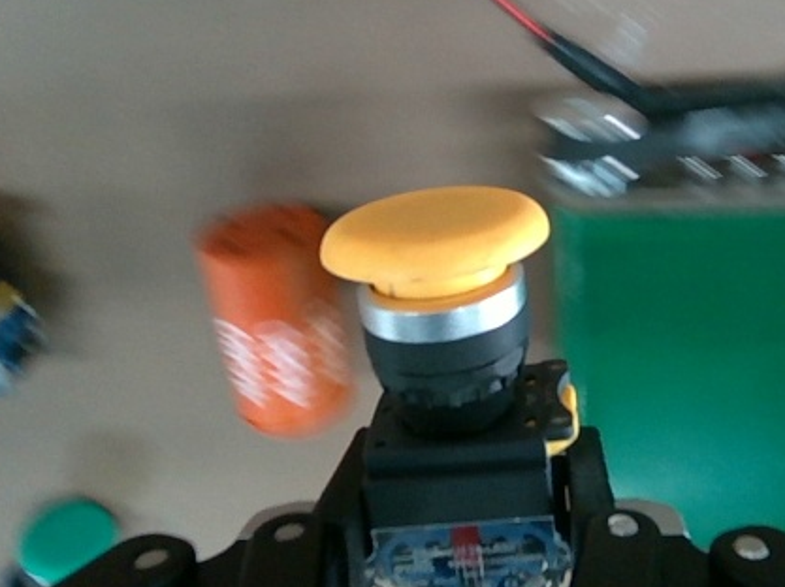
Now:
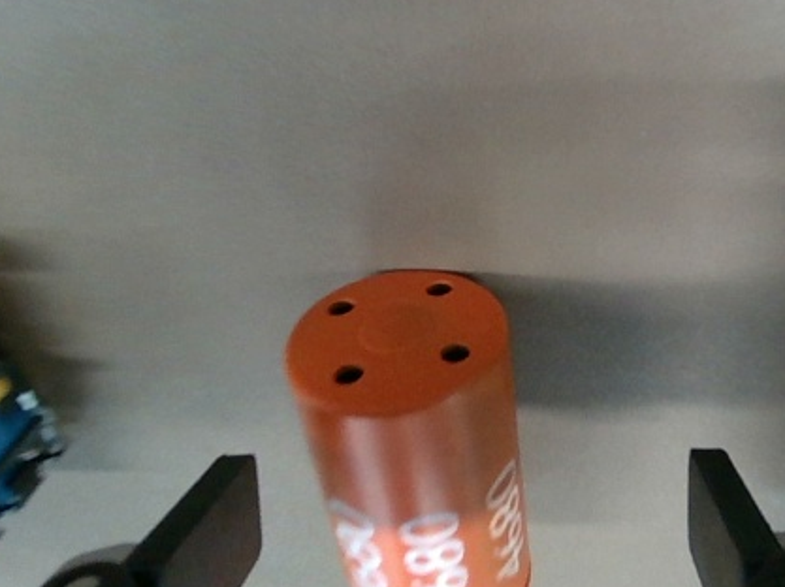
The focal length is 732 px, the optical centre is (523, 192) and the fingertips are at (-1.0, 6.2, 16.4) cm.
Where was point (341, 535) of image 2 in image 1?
[230, 349]
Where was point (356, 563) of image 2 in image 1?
[234, 360]
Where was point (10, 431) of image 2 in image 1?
[18, 325]
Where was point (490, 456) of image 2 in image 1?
[313, 295]
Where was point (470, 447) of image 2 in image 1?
[299, 286]
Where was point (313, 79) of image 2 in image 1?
[208, 93]
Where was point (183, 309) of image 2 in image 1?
[134, 236]
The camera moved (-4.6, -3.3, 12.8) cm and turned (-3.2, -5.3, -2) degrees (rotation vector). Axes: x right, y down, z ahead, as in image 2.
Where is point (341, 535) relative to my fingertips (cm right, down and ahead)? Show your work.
Same point in image 1: (230, 349)
Lens distortion: small
With the camera's turn undone = (230, 349) rotated by (3.2, 5.3, 2) degrees = (304, 294)
Parallax in y = 294 - 535 = -241 px
Pixels from centre = 294 - 192 = 102 px
Depth = (focal length × move down - pixels from centre × move ahead) / parallax = (732 × (-3.3) - 102 × 12.8) / (-241) = (-2415.6 - 1305.6) / (-241) = -3721.2 / (-241) = 15.4 cm
Right of the camera = (x - centre x) × depth / focal length = (341 - 523) × 15.4 / 732 = -3.8 cm
Down from the camera = (y - centre y) × depth / focal length = (535 - 192) × 15.4 / 732 = 7.2 cm
Offset = (right, down, depth) - fingertips = (-3.8, 7.2, 15.4) - (-1.0, 6.2, 16.4) = (-2.8, 1.0, -1.0) cm
Is that point where the fingertips would close? maybe
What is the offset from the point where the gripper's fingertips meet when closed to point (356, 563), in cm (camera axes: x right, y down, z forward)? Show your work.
Same point in image 1: (234, 360)
Lens distortion: small
With the camera's turn undone = (234, 360) rotated by (3.2, 5.3, 2) degrees = (308, 304)
Parallax in y = 304 - 563 = -259 px
Pixels from centre = 304 - 192 = 112 px
Depth = (focal length × move down - pixels from centre × move ahead) / parallax = (732 × (-3.3) - 112 × 12.8) / (-259) = (-2415.6 - 1433.6) / (-259) = -3849.2 / (-259) = 14.9 cm
Right of the camera = (x - centre x) × depth / focal length = (356 - 523) × 14.9 / 732 = -3.4 cm
Down from the camera = (y - centre y) × depth / focal length = (563 - 192) × 14.9 / 732 = 7.6 cm
Offset = (right, down, depth) - fingertips = (-3.4, 7.6, 14.9) - (-1.0, 6.2, 16.4) = (-2.4, 1.4, -1.5) cm
Is that point where the fingertips would close? maybe
